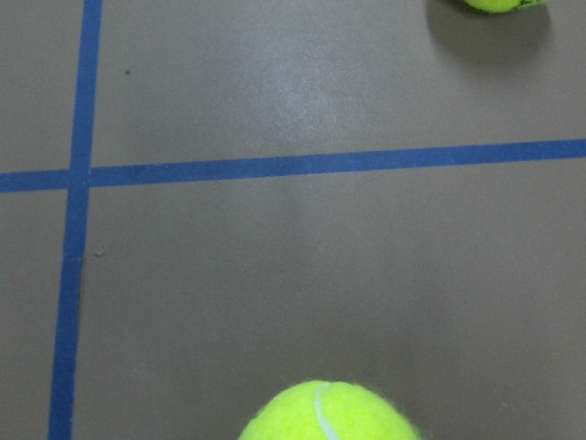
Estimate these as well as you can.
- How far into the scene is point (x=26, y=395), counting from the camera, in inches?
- Around 6.9 in
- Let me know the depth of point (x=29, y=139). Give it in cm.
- Around 20.3 cm
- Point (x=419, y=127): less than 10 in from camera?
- Yes
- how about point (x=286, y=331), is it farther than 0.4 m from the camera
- No
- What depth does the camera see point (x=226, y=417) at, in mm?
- Around 176 mm
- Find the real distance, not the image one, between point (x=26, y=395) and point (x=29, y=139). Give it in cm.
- Around 11.6 cm
